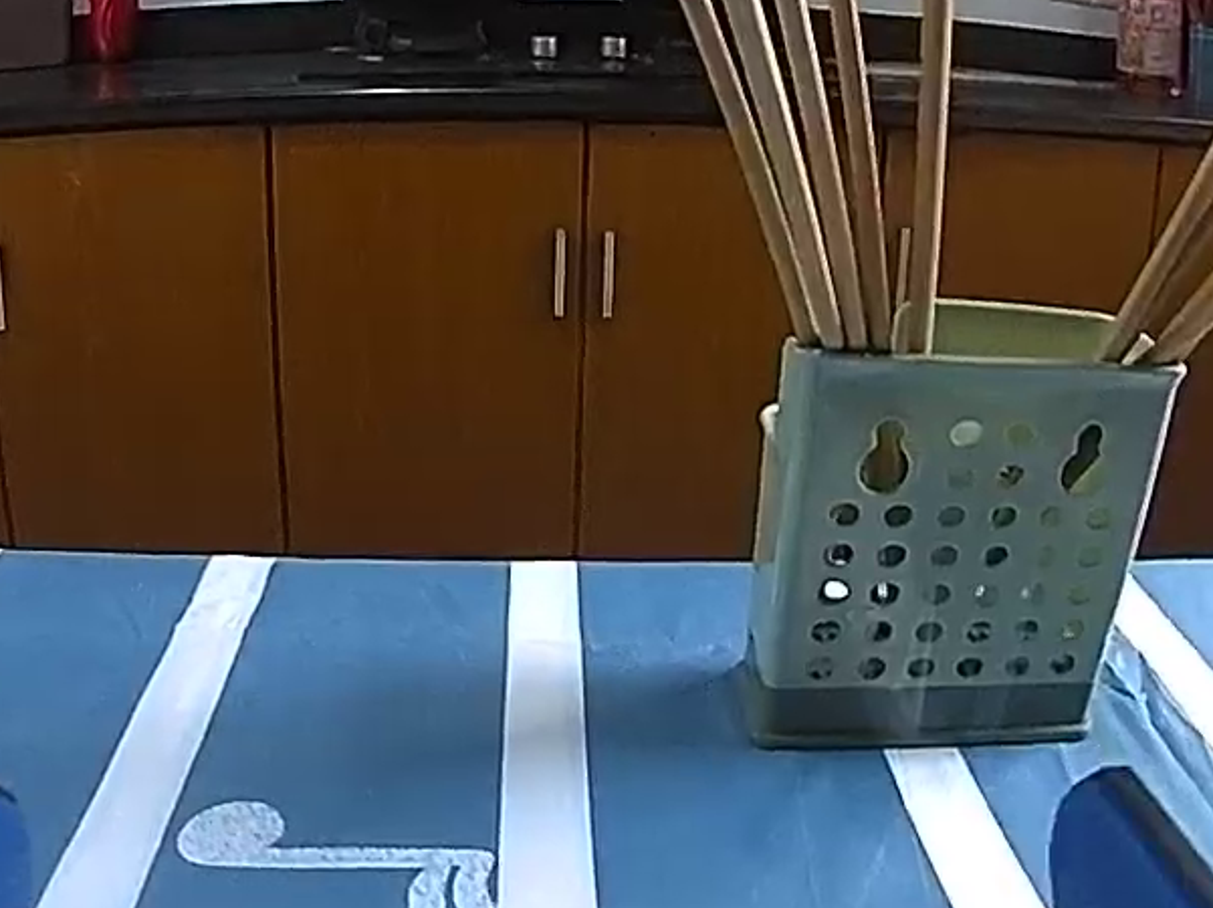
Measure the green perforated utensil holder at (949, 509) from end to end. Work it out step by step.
Real size: about 15.4 cm
Edges: (944, 741), (981, 305)
Size in pixels = sqrt((981 - 944)^2 + (741 - 305)^2) = 438 px
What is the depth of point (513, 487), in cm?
161.1
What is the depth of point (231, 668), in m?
0.454
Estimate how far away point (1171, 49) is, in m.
1.912
